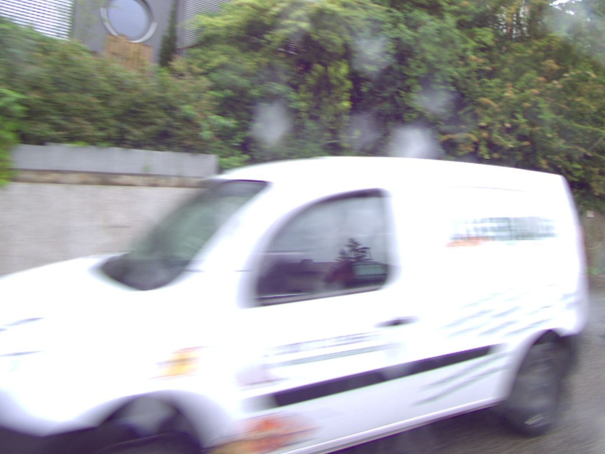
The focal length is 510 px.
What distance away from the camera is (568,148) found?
10.9 meters

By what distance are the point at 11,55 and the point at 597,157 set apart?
11.9m

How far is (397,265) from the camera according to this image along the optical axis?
3238 millimetres

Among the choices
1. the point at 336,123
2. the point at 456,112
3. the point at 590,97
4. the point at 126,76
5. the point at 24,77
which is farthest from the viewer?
the point at 590,97

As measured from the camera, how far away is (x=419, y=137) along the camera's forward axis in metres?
9.31

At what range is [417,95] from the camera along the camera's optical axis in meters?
9.00

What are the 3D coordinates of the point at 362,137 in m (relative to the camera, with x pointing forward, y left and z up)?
(10.97, -1.28, 1.85)

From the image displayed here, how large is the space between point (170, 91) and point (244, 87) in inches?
55.3

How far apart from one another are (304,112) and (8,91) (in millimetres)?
4437

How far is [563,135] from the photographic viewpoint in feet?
34.6

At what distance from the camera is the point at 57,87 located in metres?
6.78

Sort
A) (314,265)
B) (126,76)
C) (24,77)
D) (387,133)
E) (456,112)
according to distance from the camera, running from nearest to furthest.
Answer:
1. (314,265)
2. (24,77)
3. (126,76)
4. (387,133)
5. (456,112)

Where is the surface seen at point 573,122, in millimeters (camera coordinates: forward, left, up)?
(9689, -5092, 1896)

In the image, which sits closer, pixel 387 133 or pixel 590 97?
pixel 387 133

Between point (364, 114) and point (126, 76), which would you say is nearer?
point (126, 76)

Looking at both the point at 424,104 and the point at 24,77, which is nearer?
the point at 24,77

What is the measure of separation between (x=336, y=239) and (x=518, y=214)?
58.4 inches

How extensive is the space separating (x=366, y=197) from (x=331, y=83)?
6074 millimetres

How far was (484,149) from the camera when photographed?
10097 mm

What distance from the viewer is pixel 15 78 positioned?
23.1ft

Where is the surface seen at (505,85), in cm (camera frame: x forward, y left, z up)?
(935, -370, 249)

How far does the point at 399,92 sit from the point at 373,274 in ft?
23.5

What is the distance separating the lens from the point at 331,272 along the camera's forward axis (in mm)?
2621
